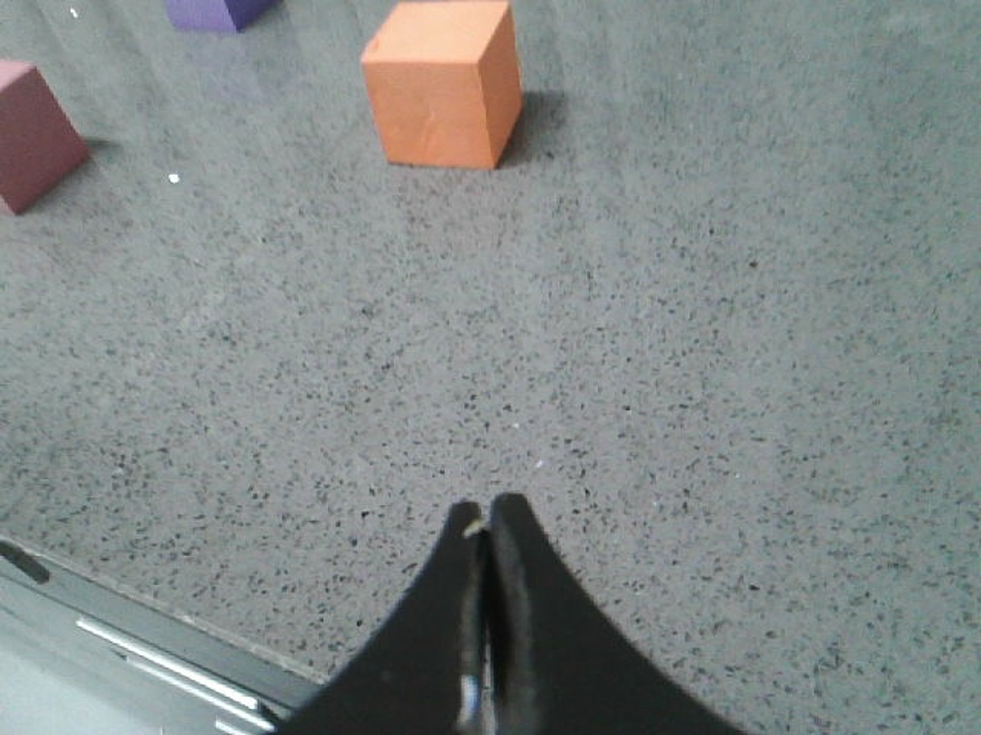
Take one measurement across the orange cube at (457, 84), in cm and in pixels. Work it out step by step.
Actual span ≈ 8.2 cm
Edges: (367, 84), (518, 84)
Span in the image = 518 - 367 = 151 px
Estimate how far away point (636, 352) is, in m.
0.30
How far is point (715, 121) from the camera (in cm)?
39.5
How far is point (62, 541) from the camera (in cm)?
28.1
